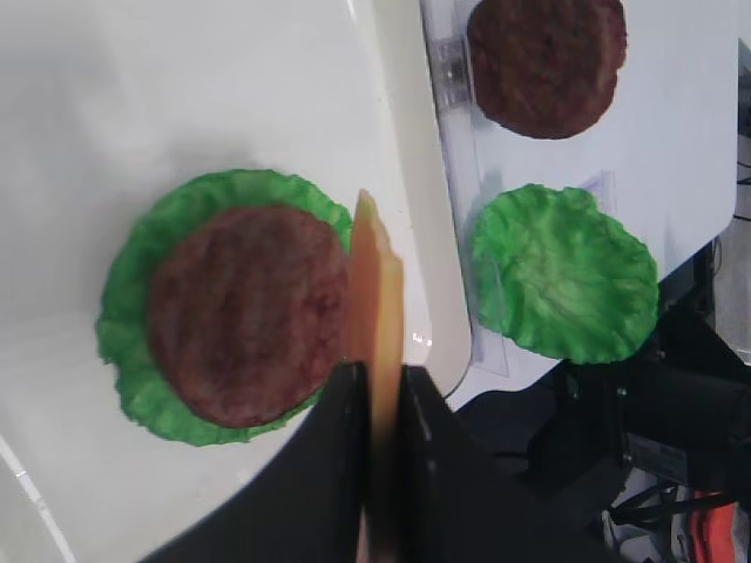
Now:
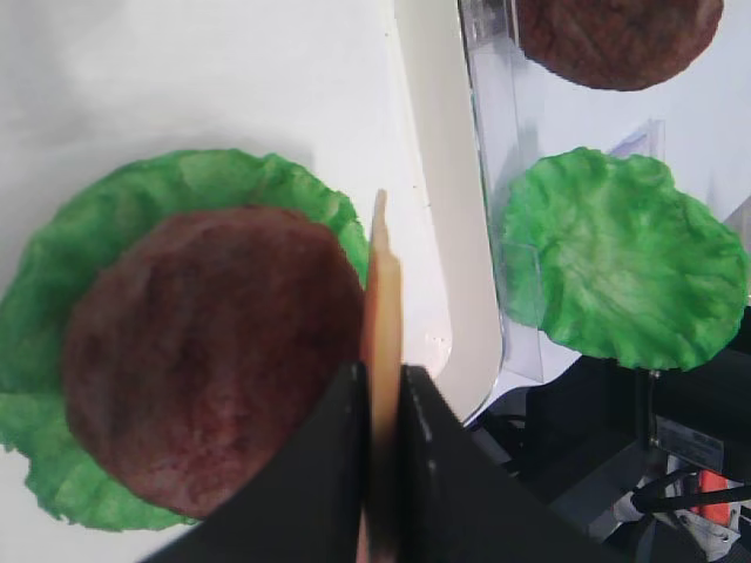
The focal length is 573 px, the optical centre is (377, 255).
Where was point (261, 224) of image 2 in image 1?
[283, 216]
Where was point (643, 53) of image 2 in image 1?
[564, 110]
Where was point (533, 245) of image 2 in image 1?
[496, 262]
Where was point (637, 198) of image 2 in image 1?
[571, 220]
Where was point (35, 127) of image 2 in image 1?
[138, 152]
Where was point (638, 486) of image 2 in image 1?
[617, 502]
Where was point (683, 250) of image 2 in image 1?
[609, 261]
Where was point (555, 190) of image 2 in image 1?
[512, 218]
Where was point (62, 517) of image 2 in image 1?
[134, 420]
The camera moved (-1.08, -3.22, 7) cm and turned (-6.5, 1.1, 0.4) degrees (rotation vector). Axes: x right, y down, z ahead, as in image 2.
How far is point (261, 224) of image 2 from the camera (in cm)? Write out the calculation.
Match in image 1: (283, 216)
Lens distortion: small
Corrected for the turn = (283, 216) rotated by (6.5, -1.1, -0.4) degrees = (270, 150)
Shift in y = 150 - 224 = -74 px
Pixels from centre = 150 - 255 = -105 px
Depth = (focal length · move down - pixels from centre · move ahead) / shift = (573 · (-3.22) - (-105) · 7) / (-74) = (-1845.06 - (-735)) / (-74) = -1110.06 / (-74) = 15.0 cm
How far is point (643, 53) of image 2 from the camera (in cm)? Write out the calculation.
Match in image 1: (564, 110)
Lens distortion: small
Corrected for the turn = (564, 110) rotated by (6.5, -1.1, -0.4) degrees = (557, 38)
Shift in x = 557 - 643 = -86 px
Pixels from centre = 557 - 377 = 180 px
Depth = (focal length · move right - pixels from centre · move ahead) / shift = (573 · (-1.08) - 180 · 7) / (-86) = (-618.84 - 1260) / (-86) = -1878.84 / (-86) = 21.8 cm
